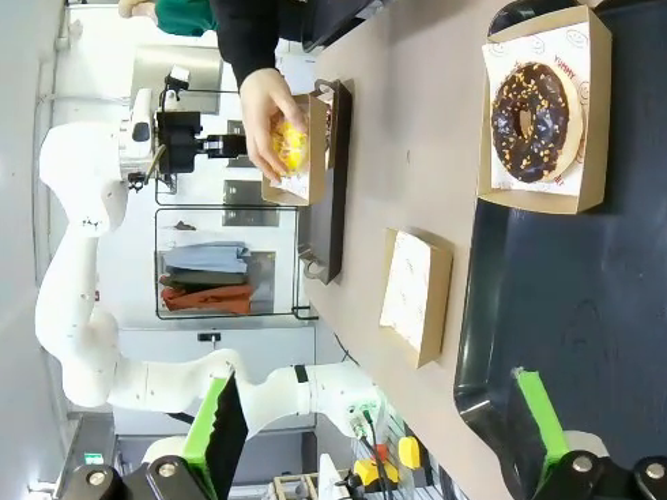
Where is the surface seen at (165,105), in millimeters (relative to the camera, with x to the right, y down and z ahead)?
(-234, -199, 637)

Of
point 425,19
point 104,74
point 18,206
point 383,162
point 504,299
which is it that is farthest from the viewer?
point 104,74

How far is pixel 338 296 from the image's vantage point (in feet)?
3.121

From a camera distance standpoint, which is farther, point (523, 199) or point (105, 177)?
point (105, 177)

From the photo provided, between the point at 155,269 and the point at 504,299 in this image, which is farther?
the point at 155,269

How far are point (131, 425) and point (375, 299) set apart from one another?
14.552 ft

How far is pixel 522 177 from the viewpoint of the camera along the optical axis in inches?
14.16

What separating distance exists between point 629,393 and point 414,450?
67.6 centimetres

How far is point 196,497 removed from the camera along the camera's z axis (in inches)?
3.29

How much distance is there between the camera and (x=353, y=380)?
43.57 inches

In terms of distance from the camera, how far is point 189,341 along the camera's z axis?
436.6cm

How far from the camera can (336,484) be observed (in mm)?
1276

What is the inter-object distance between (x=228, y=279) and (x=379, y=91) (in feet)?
12.480

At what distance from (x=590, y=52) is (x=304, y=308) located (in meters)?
4.329

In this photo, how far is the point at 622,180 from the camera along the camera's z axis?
0.292 meters

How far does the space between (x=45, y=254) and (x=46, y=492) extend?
208.4 centimetres

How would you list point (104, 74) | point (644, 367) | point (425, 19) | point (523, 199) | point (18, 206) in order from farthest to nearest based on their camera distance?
point (104, 74), point (18, 206), point (425, 19), point (523, 199), point (644, 367)

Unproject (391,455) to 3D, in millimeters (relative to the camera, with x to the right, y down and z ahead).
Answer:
(123, 454, 1017)

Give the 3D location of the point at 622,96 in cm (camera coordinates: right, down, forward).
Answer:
(19.7, -10.7, 28.6)

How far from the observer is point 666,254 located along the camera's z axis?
25.7 cm

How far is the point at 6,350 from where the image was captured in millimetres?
3051

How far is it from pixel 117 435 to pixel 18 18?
381.5 cm

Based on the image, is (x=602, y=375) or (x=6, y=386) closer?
(x=602, y=375)
